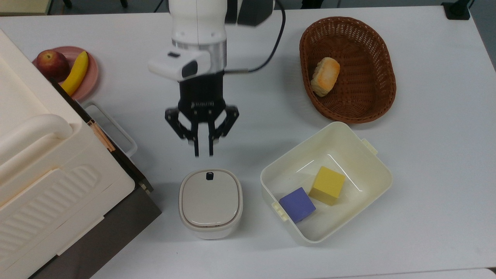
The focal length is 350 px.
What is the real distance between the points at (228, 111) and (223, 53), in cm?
11.8
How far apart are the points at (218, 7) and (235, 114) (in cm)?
19.2
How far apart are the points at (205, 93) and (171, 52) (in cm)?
8.7
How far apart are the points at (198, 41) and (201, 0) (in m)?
0.06
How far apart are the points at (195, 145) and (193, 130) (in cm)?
3.6
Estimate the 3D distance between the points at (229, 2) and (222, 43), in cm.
8.3
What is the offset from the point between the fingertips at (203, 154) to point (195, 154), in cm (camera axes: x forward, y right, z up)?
-1.6, -1.3, 0.1
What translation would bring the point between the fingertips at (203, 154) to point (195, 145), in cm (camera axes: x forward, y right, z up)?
-2.6, -1.2, 1.7
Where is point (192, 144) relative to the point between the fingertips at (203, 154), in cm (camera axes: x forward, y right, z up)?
-2.4, -1.7, 1.9
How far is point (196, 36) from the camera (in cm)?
51.4
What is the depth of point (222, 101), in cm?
61.1
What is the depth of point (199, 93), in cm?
56.8
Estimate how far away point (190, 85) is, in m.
0.56
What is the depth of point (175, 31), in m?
0.53
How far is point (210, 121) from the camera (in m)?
0.62
